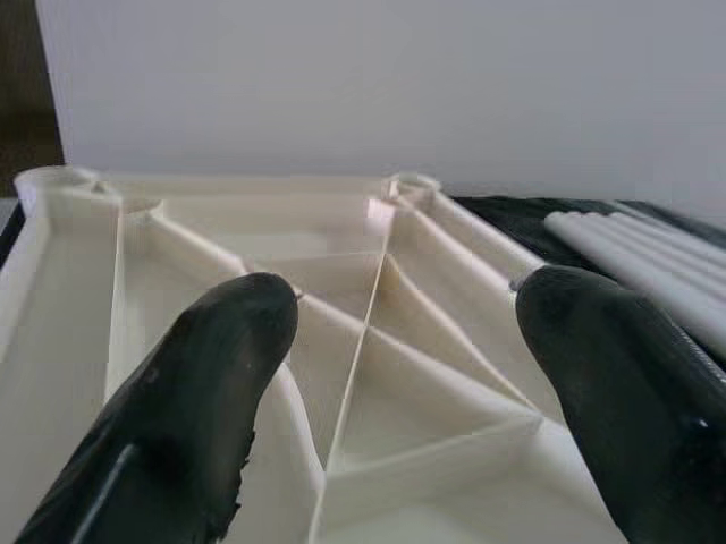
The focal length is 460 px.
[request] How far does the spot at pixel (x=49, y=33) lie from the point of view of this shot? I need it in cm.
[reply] 43 centimetres
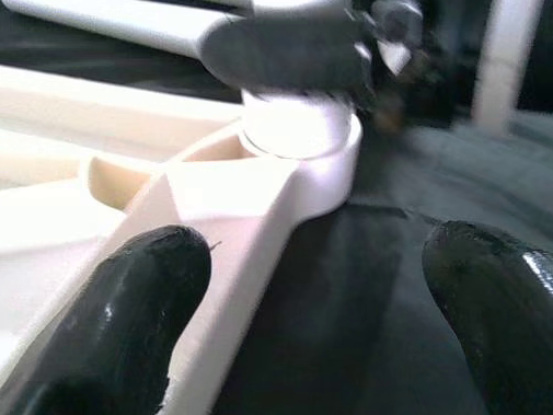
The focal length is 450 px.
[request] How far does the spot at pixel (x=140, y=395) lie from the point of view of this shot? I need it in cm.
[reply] 6 centimetres
